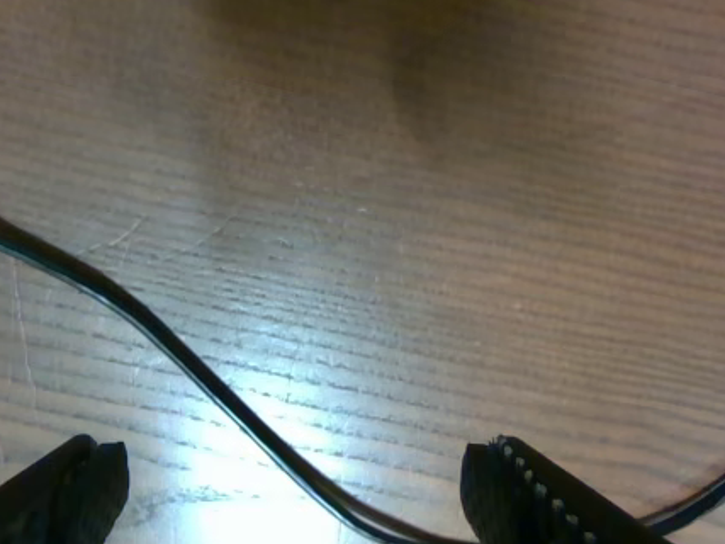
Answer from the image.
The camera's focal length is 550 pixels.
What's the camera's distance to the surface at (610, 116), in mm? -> 168
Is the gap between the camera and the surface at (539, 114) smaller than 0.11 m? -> no
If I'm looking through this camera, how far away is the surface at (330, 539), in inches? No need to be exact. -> 8
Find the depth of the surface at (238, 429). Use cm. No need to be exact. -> 18
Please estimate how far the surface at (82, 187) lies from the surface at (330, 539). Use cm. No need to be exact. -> 15
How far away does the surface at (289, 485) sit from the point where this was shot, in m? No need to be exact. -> 0.19
